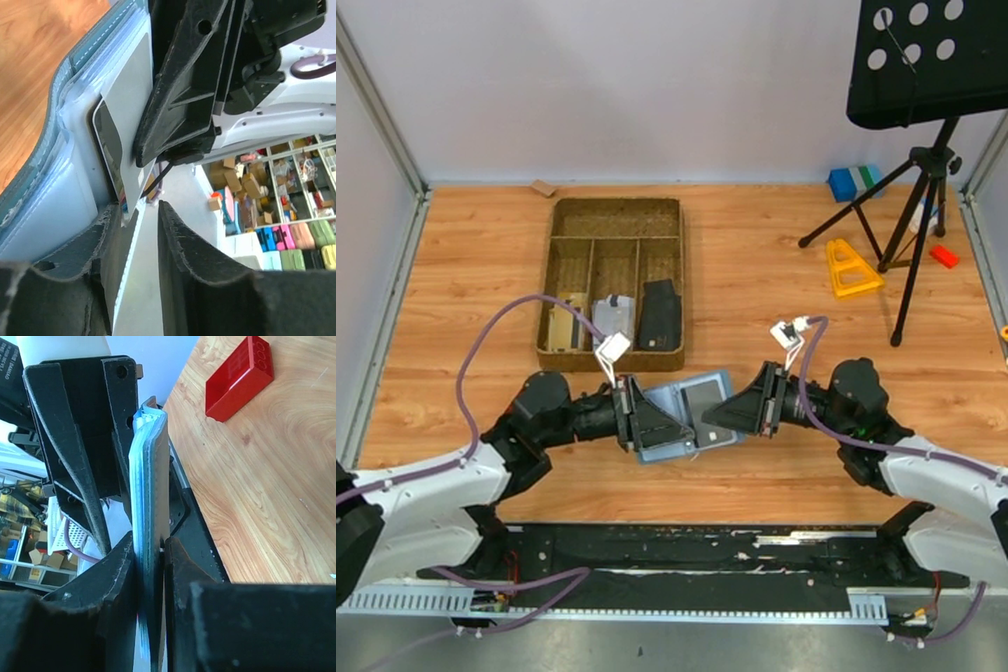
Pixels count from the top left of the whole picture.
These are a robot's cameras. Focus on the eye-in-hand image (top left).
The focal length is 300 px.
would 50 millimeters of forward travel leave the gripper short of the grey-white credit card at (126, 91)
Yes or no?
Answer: No
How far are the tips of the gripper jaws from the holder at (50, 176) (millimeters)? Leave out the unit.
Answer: 62
